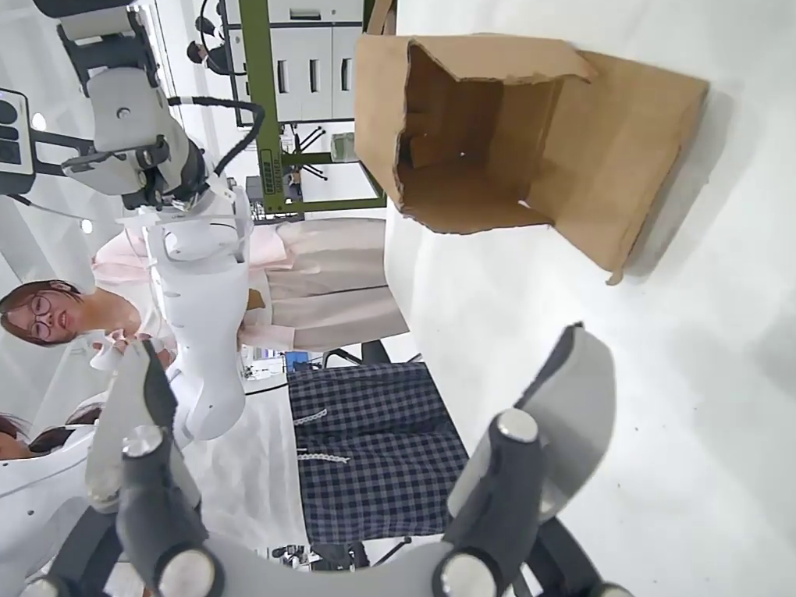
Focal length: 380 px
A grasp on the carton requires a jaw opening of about 9.0 centimeters.
